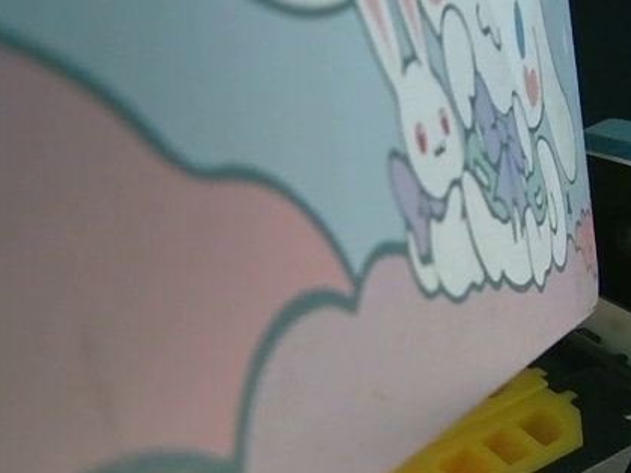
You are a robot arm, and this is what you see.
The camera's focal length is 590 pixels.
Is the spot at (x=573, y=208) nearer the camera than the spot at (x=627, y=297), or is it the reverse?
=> The spot at (x=573, y=208).
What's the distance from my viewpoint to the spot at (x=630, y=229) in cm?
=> 14.9 centimeters.
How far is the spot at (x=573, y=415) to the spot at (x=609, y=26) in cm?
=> 68.6 centimeters.
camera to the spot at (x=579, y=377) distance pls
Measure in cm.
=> 15.8 centimeters.
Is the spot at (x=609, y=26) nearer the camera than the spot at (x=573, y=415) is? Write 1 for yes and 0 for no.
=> 0
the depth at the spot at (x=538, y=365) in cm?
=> 17.1 centimeters.
